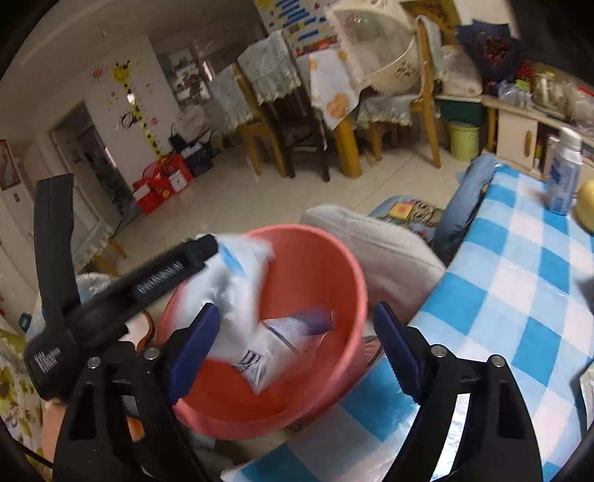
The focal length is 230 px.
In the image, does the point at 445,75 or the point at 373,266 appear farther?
the point at 445,75

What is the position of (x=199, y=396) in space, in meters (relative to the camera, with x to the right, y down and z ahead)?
(-0.091, 0.140, 0.162)

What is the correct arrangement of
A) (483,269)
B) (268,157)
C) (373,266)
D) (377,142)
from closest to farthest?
(483,269), (373,266), (377,142), (268,157)

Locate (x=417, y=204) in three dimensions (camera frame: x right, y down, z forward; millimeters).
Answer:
(332, -116, 571)

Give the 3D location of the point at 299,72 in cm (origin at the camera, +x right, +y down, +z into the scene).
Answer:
(0.5, -82.3, 86.1)

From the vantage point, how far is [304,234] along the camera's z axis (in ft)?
0.790

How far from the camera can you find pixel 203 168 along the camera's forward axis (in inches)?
105.39

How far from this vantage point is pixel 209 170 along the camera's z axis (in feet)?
8.842

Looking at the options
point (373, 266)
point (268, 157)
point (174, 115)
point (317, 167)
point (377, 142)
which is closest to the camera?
point (373, 266)

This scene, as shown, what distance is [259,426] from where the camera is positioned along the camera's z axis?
0.366 feet

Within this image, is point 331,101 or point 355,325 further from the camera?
point 331,101

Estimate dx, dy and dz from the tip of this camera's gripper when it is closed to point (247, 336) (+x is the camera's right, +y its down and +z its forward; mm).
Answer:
(-52, 53, 79)

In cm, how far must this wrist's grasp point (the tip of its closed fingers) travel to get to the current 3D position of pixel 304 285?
14.0

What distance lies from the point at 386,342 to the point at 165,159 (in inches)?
125.05

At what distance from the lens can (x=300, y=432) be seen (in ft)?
0.461

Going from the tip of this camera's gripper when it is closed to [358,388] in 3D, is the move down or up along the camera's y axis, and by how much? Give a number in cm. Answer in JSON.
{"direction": "down", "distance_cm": 8.1}

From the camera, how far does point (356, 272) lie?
17.6 centimetres

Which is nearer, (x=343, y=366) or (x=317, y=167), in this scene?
(x=343, y=366)

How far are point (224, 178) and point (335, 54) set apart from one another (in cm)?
167.8

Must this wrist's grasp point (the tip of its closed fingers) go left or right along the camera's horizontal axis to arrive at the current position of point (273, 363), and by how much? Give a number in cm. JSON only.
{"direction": "left", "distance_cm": 2.5}

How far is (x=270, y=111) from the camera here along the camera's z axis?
49.85 inches

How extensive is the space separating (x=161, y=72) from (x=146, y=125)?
0.794 metres

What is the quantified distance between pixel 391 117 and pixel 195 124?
246.5 centimetres

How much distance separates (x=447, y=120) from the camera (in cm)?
103.9

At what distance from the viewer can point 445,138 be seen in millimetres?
1192

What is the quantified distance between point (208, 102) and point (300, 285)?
10.862ft

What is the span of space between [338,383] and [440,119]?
160.2 centimetres
